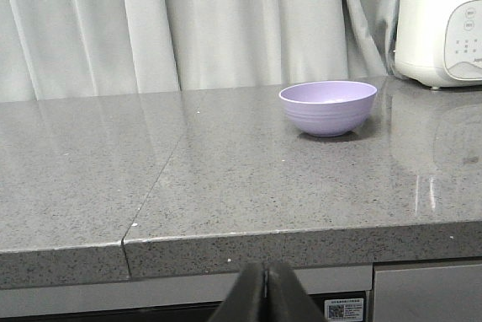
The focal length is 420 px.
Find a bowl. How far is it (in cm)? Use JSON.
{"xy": [324, 109], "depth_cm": 53.5}
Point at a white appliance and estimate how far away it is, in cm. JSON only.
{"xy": [453, 42], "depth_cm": 71.8}
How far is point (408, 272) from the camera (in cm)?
40.9
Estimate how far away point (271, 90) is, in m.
0.902
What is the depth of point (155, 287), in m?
0.411
